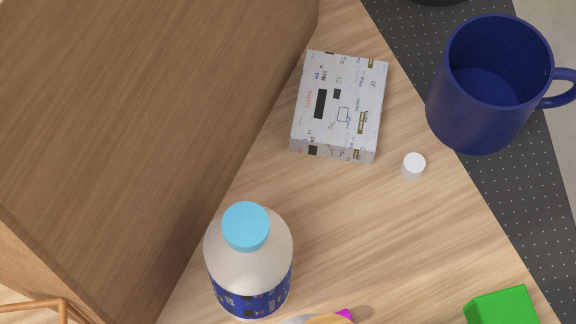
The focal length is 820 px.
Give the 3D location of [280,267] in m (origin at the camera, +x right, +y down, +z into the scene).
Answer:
(-0.005, 0.070, 0.546)

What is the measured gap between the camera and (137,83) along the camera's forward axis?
395 mm

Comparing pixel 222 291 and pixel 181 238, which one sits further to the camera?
pixel 181 238

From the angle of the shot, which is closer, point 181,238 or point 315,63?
point 181,238

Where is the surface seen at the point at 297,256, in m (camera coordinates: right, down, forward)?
(0.008, 0.077, 0.673)

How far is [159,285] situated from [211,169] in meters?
0.10

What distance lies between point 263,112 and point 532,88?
0.738ft

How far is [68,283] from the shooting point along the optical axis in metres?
0.43

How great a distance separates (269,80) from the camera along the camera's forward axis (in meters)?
0.66

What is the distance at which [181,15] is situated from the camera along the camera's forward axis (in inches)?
16.18

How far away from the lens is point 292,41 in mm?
682

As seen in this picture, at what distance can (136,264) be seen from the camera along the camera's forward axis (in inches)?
20.79

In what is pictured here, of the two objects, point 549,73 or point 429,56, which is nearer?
point 549,73

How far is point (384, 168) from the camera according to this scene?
27.66 inches

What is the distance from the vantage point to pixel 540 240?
0.68 meters

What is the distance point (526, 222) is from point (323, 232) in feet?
0.56

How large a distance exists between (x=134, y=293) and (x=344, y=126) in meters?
0.23
